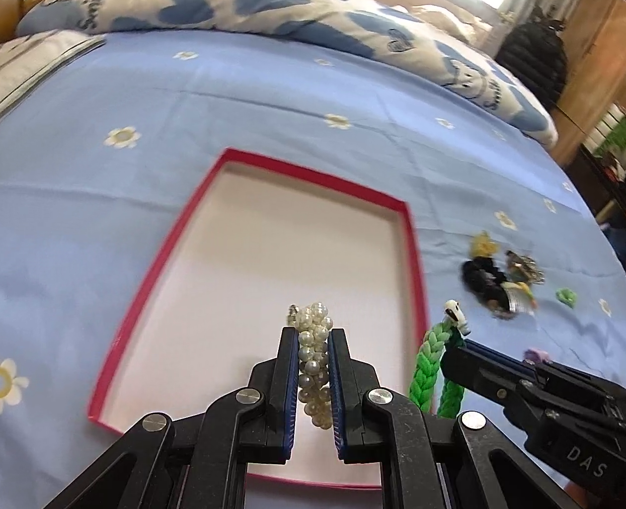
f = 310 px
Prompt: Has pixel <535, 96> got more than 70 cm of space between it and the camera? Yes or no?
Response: Yes.

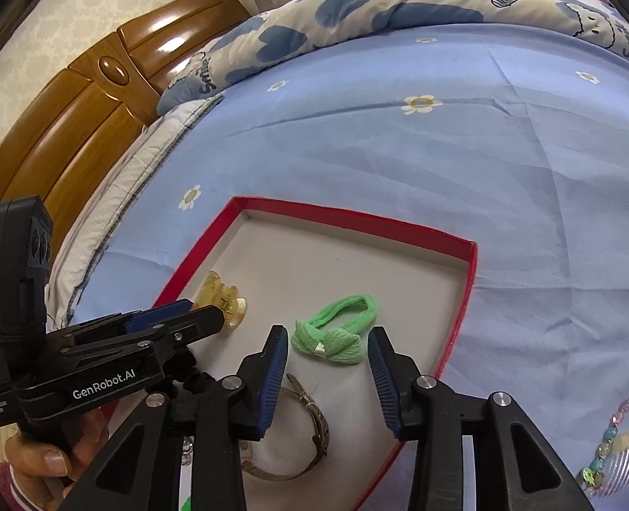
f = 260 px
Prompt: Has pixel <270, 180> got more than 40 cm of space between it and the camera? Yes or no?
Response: No.

